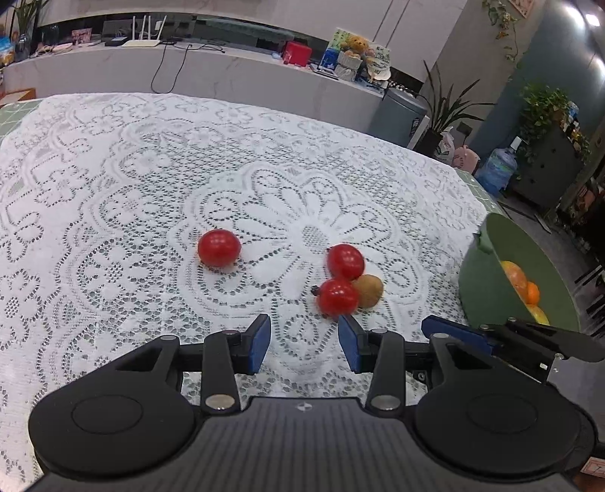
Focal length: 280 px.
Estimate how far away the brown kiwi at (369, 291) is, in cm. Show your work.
Real size ≈ 2.7 cm
Edges: (364, 274), (374, 306)
Size in the image = √((374 − 364)² + (306 − 274)²) = 34 px
Depth = focal length × real size ÷ size in the image = 280 × 2.7 ÷ 34 = 22.2 cm
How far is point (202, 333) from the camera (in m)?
0.172
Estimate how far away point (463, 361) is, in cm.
7.9
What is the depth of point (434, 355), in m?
0.084
